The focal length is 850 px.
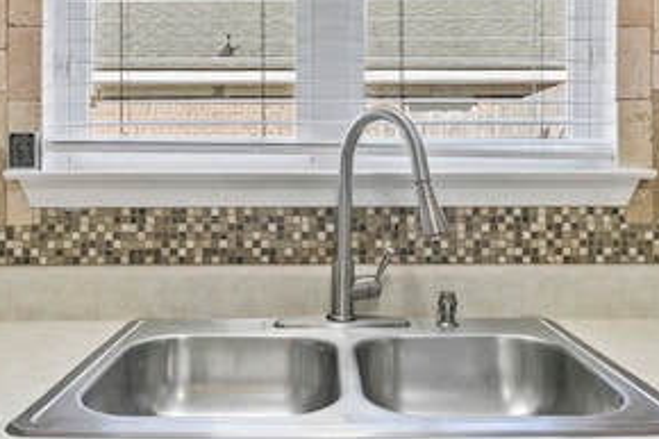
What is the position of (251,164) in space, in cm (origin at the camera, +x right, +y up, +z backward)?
(-16, 11, -172)

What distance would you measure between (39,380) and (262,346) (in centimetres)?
43

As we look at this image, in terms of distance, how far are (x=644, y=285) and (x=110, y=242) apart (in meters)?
1.05

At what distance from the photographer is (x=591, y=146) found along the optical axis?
174 centimetres

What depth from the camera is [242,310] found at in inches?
65.7

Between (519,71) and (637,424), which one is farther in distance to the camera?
(519,71)

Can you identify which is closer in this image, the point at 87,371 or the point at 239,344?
the point at 87,371

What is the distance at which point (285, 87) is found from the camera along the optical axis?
1.75 meters

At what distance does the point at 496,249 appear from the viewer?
5.55ft

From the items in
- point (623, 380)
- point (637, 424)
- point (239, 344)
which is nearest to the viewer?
point (637, 424)

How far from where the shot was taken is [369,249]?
169 cm

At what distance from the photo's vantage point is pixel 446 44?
5.72 ft

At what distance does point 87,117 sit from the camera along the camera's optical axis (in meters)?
1.73

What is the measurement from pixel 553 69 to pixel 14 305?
118cm

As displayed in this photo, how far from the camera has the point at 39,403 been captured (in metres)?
1.13

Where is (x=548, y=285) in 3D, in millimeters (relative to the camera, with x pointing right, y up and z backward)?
(430, -128, -1683)

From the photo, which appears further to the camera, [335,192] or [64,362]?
[335,192]

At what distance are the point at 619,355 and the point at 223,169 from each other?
809mm

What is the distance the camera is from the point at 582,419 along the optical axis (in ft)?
3.47

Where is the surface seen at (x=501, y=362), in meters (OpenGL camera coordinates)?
(0.31, -0.26, -1.56)

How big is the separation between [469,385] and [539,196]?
0.40 meters

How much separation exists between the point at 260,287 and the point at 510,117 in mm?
620

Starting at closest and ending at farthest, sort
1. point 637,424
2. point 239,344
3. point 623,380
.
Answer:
point 637,424 → point 623,380 → point 239,344
